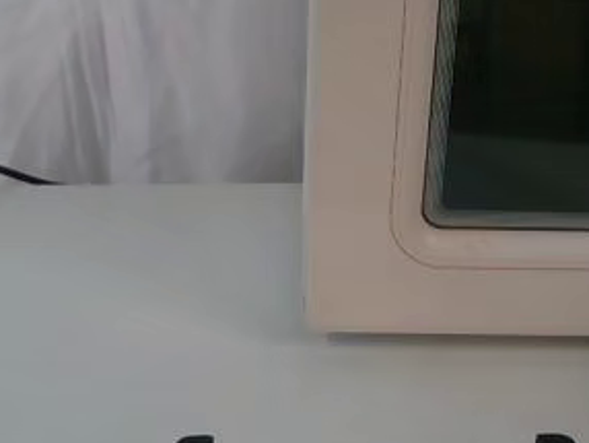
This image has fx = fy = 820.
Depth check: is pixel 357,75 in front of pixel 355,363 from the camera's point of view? Yes.
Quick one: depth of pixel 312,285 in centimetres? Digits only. 39.9
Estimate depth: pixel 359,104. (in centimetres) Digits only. 35.8
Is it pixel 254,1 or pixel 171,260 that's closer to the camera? pixel 171,260
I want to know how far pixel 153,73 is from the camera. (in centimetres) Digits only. 65.7
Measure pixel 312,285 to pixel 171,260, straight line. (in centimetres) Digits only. 14.4
